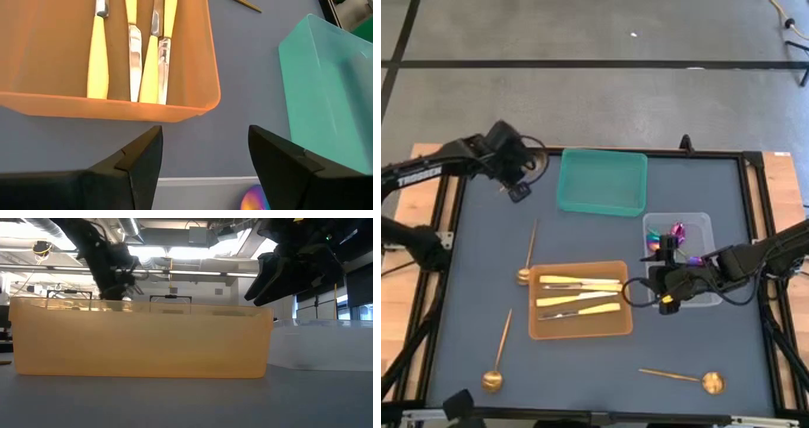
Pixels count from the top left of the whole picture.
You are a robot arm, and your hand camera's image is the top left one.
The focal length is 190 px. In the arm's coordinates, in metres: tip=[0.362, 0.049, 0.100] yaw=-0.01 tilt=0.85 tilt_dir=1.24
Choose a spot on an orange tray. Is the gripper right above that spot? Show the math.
Orange tray: pixel (116, 105)
Going straight down, the gripper lands at: (162, 162)
Gap right in the picture: about -0.052 m
Gap up in the picture: about 0.030 m
Picture right, in the arm's axes = (cos(yaw), sin(yaw)) = (cos(-0.01), sin(-0.01)) = (1.000, -0.010)
Picture up, in the arm's axes = (-sin(yaw), cos(yaw)) = (0.010, 1.000)
Move = gap right * picture right + gap up * picture up = -0.052 * (1.000, -0.010) + 0.030 * (0.010, 1.000) = (-0.052, 0.031) m
New position = tip + move = (0.362, 0.049) + (-0.052, 0.031) = (0.310, 0.080) m
Length of the move = sqrt((-0.052)^2 + 0.031^2) = 0.061 m
Lined up (within 0.02 m)? 0.061 >= 0.02, so no
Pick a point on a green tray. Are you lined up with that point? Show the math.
Green tray: pixel (332, 87)
Going straight down, the gripper lands at: (162, 162)
Gap right in the picture: about 0.327 m
Gap up in the picture: about 0.158 m
Picture right, in the arm's axes = (cos(yaw), sin(yaw)) = (cos(-0.01), sin(-0.01)) = (1.000, -0.010)
Picture up, in the arm's axes = (-sin(yaw), cos(yaw)) = (0.010, 1.000)
Move = gap right * picture right + gap up * picture up = 0.327 * (1.000, -0.010) + 0.158 * (0.010, 1.000) = (0.329, 0.155) m
New position = tip + move = (0.362, 0.049) + (0.329, 0.155) = (0.691, 0.204) m
Length of the move = sqrt(0.329^2 + 0.155^2) = 0.364 m
Lined up (within 0.02 m)? 0.364 >= 0.02, so no
